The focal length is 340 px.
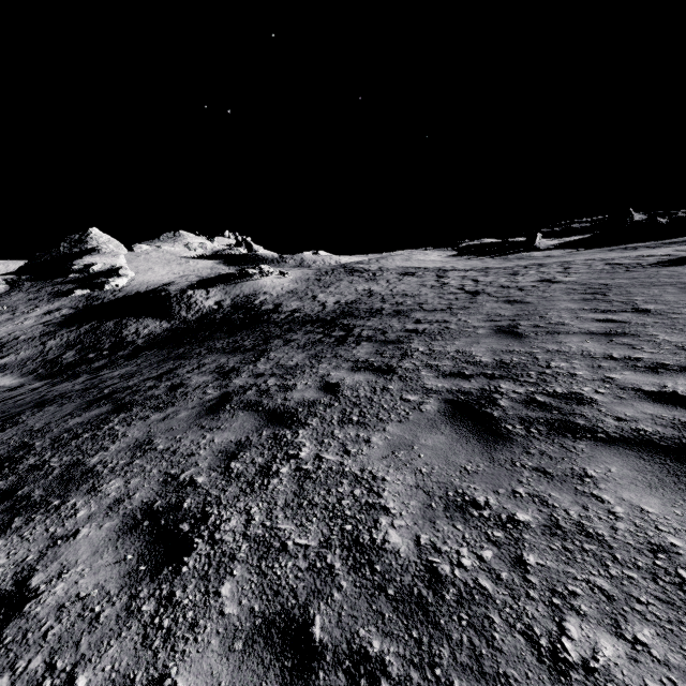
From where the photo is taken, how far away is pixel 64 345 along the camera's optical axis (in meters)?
24.8

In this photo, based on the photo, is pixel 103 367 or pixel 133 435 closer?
pixel 133 435

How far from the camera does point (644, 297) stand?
873 centimetres

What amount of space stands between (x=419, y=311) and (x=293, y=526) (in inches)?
401

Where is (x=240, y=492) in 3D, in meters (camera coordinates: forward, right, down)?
(3.10, -0.93, 1.35)

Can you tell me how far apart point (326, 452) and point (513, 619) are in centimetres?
214

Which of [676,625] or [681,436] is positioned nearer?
[676,625]

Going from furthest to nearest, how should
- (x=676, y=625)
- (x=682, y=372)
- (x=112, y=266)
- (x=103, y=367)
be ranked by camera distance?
(x=112, y=266), (x=103, y=367), (x=682, y=372), (x=676, y=625)

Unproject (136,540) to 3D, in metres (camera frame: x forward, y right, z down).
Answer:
(2.70, -1.62, 1.55)

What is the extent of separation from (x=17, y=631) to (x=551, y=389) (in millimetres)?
5082

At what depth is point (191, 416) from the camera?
5.41m

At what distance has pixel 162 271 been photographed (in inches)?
2272

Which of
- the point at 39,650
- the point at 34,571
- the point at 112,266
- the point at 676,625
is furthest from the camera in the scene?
the point at 112,266

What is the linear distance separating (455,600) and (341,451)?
1829mm

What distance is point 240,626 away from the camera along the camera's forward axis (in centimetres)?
186

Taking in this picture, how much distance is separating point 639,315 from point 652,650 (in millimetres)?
7474

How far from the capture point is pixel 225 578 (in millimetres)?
2195

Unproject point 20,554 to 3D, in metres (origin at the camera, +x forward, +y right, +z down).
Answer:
(2.76, -2.59, 1.70)

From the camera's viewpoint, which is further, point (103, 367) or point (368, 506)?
point (103, 367)

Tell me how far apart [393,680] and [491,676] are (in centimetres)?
41

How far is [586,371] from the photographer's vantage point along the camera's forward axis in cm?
454

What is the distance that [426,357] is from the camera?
253 inches

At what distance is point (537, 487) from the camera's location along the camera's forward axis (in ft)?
8.34
